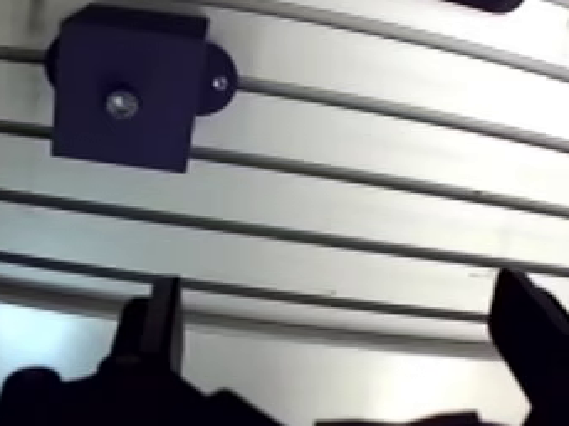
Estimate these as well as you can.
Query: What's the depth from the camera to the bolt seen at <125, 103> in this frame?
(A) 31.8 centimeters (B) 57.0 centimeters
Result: (A) 31.8 centimeters
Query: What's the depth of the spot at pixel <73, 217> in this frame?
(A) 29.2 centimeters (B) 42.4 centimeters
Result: (B) 42.4 centimeters
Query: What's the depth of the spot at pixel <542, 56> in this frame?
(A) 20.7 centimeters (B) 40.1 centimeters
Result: (B) 40.1 centimeters
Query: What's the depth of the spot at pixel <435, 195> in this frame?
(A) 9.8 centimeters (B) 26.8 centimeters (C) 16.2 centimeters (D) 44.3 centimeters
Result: (D) 44.3 centimeters
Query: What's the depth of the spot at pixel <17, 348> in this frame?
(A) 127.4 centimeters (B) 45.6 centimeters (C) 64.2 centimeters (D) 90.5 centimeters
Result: (B) 45.6 centimeters
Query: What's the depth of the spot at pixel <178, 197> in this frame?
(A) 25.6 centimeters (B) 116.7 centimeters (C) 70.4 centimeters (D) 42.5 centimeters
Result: (D) 42.5 centimeters
